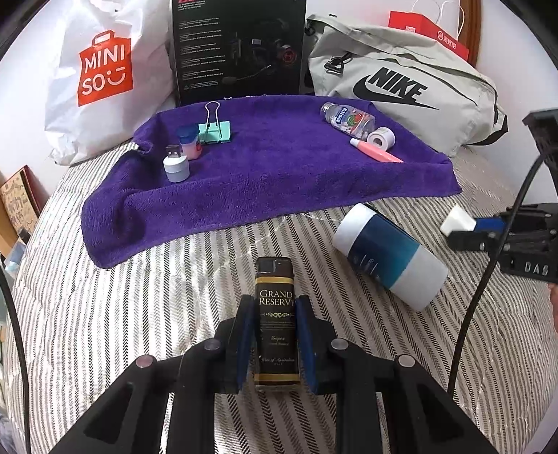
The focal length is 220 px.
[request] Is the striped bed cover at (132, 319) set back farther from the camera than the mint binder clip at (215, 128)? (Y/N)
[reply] N
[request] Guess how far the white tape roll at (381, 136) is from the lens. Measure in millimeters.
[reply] 237
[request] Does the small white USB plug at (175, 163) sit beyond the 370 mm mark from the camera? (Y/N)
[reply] N
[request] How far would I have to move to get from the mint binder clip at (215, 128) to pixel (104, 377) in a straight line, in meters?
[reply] 0.264
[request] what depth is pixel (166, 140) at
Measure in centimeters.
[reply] 24.1
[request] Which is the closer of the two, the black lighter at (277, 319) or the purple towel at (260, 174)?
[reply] black lighter
